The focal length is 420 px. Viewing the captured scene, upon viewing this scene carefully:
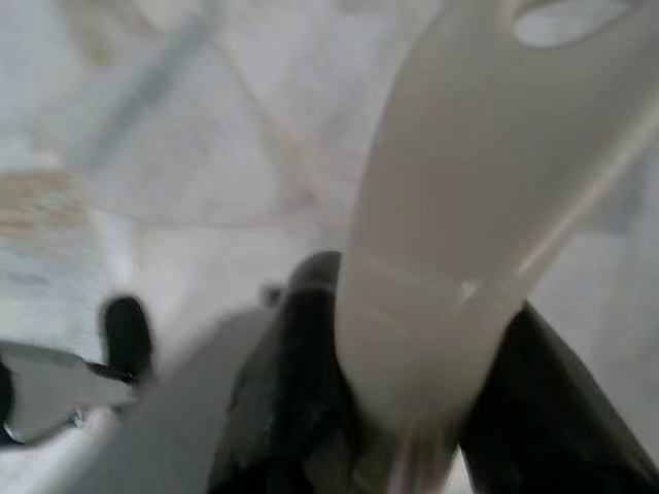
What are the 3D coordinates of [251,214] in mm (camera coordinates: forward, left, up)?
(625, 119, 39)

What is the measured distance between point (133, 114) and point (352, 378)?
67.4 cm

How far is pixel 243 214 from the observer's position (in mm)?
625

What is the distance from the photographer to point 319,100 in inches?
24.29

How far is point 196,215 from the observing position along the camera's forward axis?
2.051ft

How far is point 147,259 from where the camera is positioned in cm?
62.4

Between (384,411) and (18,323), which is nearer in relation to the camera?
(384,411)

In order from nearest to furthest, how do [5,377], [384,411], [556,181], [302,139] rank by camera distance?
[384,411], [556,181], [5,377], [302,139]

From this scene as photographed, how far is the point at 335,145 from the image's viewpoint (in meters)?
0.62

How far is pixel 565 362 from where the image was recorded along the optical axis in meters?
0.06

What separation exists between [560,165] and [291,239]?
1.727 ft

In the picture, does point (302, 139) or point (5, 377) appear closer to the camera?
point (5, 377)

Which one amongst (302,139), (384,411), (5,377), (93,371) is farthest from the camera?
(302,139)

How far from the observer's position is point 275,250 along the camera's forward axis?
2.051 feet

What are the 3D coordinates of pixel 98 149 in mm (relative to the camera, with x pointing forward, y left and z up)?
(629, 353, 137)

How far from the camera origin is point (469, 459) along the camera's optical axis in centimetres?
5.7

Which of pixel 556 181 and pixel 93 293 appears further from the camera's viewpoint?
pixel 93 293

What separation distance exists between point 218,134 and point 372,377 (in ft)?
2.02

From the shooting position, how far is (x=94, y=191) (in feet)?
2.07

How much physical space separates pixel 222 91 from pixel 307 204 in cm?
21.1

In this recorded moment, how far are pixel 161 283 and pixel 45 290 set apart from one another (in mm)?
178

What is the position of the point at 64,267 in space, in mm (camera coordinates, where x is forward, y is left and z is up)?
(630, 405, -40)

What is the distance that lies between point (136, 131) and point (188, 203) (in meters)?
0.13
